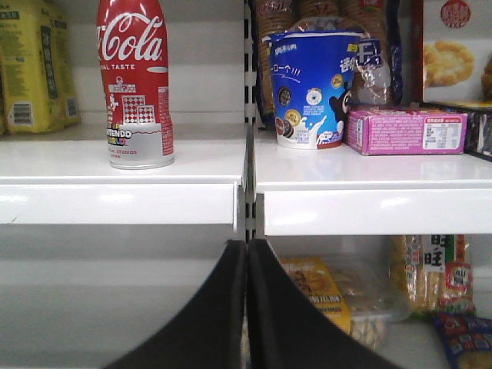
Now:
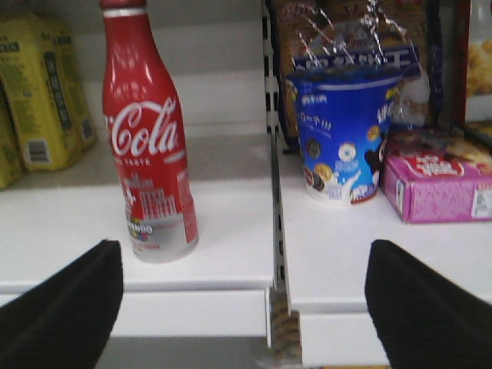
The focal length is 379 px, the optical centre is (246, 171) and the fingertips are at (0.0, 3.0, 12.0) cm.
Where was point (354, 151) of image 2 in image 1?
[320, 95]
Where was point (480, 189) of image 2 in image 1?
[429, 122]
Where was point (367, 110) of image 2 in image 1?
[331, 57]
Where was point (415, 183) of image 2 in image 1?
[372, 116]
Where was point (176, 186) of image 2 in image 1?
[157, 97]
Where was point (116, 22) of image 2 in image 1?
out of view
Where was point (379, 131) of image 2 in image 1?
[342, 81]
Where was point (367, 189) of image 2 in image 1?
[332, 136]
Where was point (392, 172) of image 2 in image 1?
[354, 119]
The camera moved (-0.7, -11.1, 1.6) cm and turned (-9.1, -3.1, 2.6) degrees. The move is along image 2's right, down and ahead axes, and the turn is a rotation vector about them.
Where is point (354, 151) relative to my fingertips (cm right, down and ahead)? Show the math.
Match in image 1: (320, 95)
Lens distortion: small
With the camera's turn undone = (320, 95) rotated by (9.1, 3.1, -2.6) degrees = (340, 24)
Shift in y = 24 - 151 = -127 px
Pixels from centre = 24 - 171 = -147 px
Depth = (focal length · move down - pixels from centre · move ahead) / shift = (379 · (-11.1) - (-147) · 1.6) / (-127) = (-4206.9 - (-235.2)) / (-127) = -3971.7 / (-127) = 31.3 cm
Right of the camera = (x - centre x) · depth / focal length = (354 - 246) · 31.3 / 379 = 8.9 cm
Down from the camera = (y - centre y) · depth / focal length = (151 - 171) · 31.3 / 379 = -1.7 cm
From the fingertips = (right, down, depth) - fingertips = (8.9, -1.7, 31.3) - (0.0, 3.0, 12.0) = (8.9, -4.7, 19.3) cm
Would closing now pinch that exact spot? no
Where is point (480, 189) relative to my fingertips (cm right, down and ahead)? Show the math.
Match in image 1: (429, 122)
Lens distortion: small
With the camera's turn undone = (429, 122) rotated by (9.1, 3.1, -2.6) degrees = (458, 47)
Shift in y = 47 - 189 = -142 px
Pixels from centre = 47 - 171 = -124 px
Depth = (focal length · move down - pixels from centre · move ahead) / shift = (379 · (-11.1) - (-124) · 1.6) / (-142) = (-4206.9 - (-198.4)) / (-142) = -4008.5 / (-142) = 28.2 cm
Right of the camera ≈ 17.2 cm
Down from the camera ≈ 1.3 cm
From the fingertips = (right, down, depth) - fingertips = (17.2, 1.3, 28.2) - (0.0, 3.0, 12.0) = (17.2, -1.7, 16.2) cm
Would closing now pinch that exact spot? no
